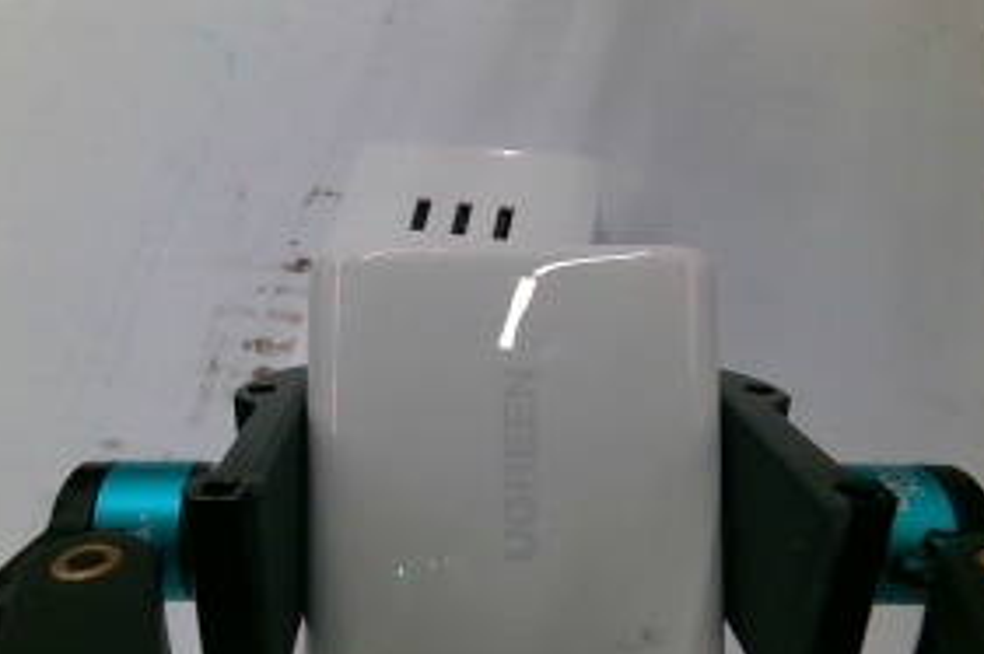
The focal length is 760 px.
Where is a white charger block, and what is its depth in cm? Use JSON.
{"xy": [520, 564], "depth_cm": 8.4}
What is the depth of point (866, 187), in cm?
26.5
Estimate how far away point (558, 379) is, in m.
0.08
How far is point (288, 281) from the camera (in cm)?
28.6
